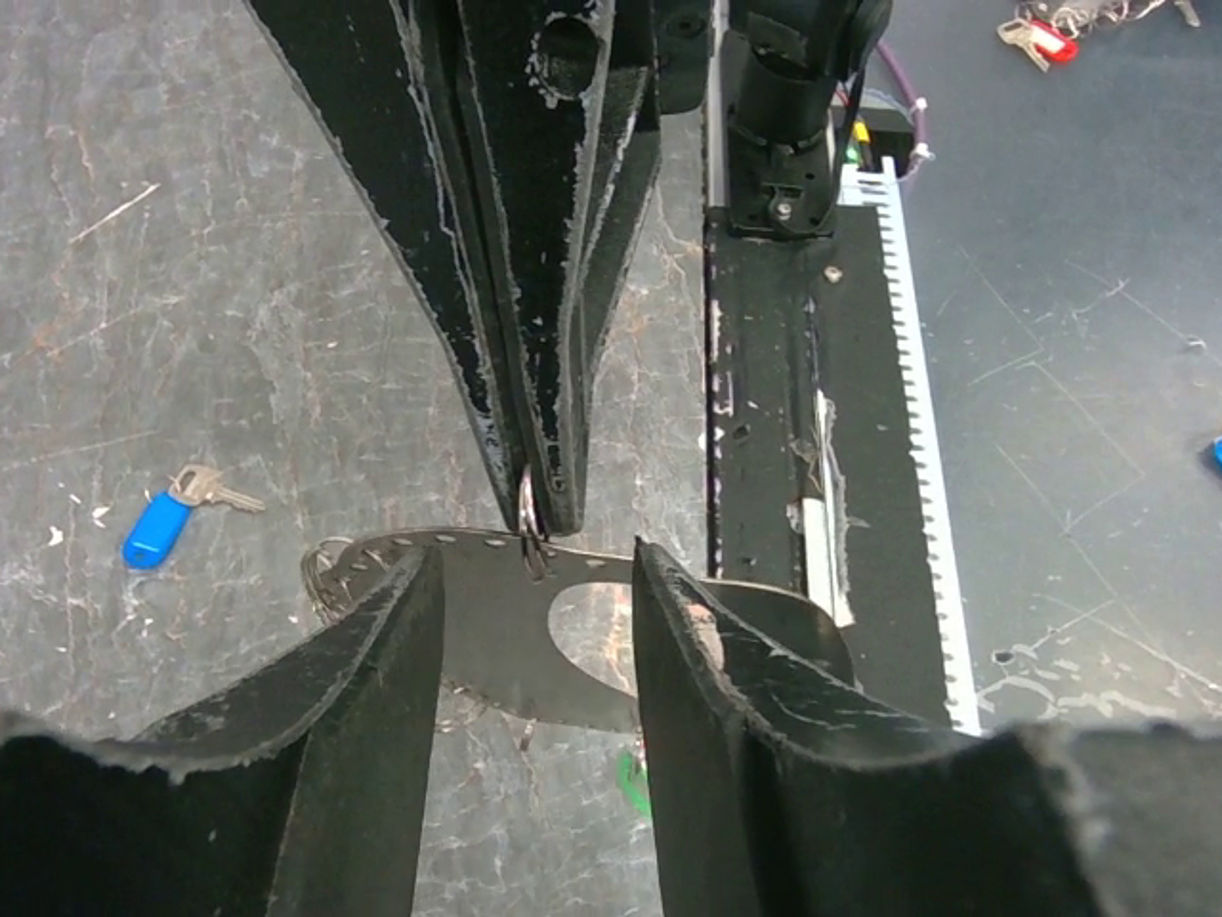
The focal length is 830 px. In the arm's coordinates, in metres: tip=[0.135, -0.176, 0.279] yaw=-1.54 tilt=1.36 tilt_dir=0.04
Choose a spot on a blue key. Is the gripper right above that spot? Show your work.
Blue key: pixel (165, 516)
Going straight down, the gripper lands at: (534, 564)
Error right in the picture ≈ -0.207 m
Error up in the picture ≈ 0.124 m
Picture right, in the arm's axes = (cos(yaw), sin(yaw)) = (cos(-1.54), sin(-1.54)) = (0.031, -1.000)
Picture up, in the arm's axes = (-sin(yaw), cos(yaw)) = (1.000, 0.031)
Move = error right × picture right + error up × picture up = -0.207 × (0.031, -1.000) + 0.124 × (1.000, 0.031) = (0.118, 0.211) m
Target = tip + move = (0.135, -0.176) + (0.118, 0.211) = (0.253, 0.035) m
Distance to move = √(0.118² + 0.211²) = 0.242 m
Lined up (within 0.02 m)? 0.242 ≥ 0.02, so no
